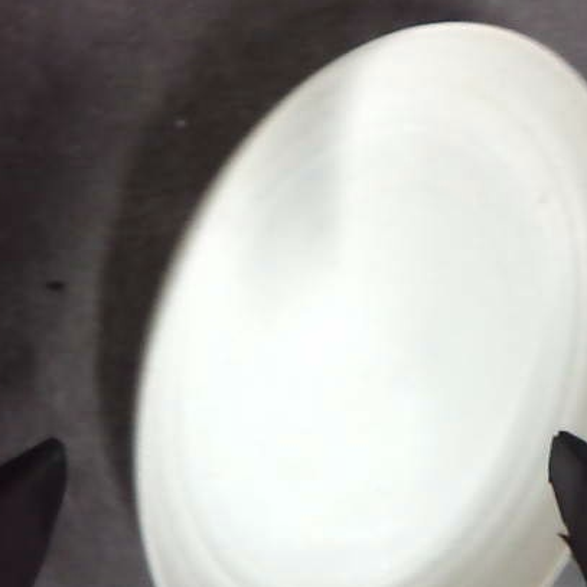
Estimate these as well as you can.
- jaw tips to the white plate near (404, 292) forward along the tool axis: 9 cm
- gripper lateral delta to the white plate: Right 3 cm
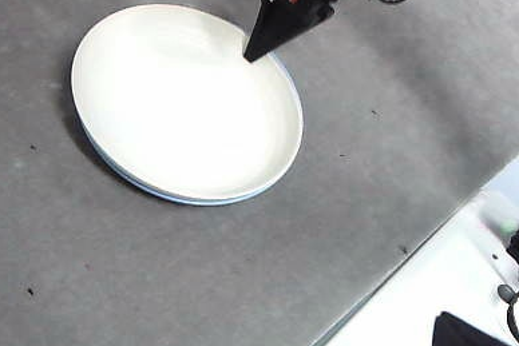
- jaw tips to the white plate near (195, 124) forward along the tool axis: 41 cm
